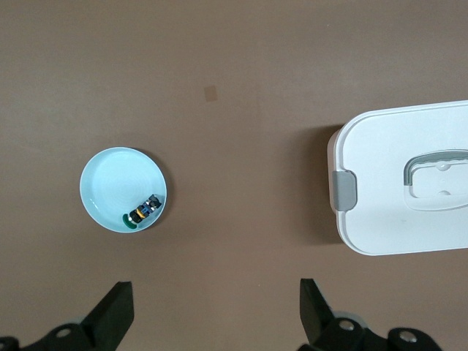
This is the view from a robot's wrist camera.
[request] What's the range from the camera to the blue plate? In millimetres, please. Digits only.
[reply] 605
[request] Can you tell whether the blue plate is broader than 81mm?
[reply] Yes
